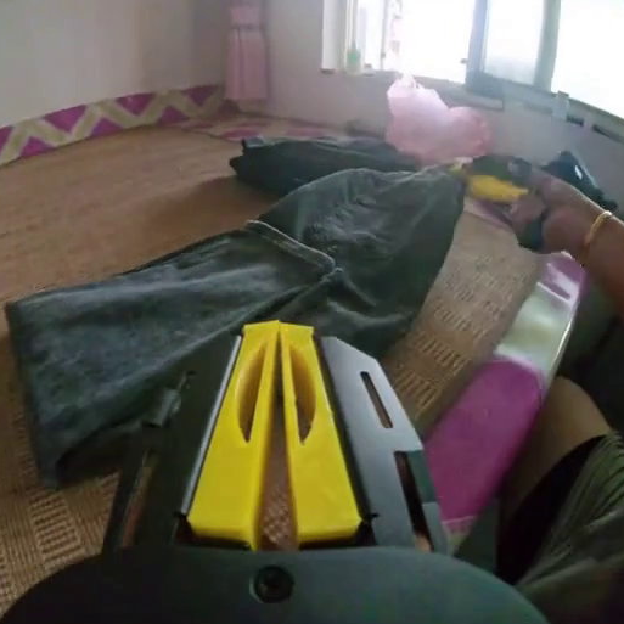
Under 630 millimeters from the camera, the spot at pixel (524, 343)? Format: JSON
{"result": true}
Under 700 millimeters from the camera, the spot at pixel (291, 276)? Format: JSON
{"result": true}
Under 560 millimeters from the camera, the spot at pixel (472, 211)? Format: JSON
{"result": false}
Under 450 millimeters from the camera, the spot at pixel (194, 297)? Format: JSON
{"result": true}
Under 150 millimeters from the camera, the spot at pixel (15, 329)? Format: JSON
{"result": false}
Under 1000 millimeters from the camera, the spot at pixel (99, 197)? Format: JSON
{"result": true}
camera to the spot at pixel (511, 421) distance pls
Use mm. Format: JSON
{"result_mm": 297}
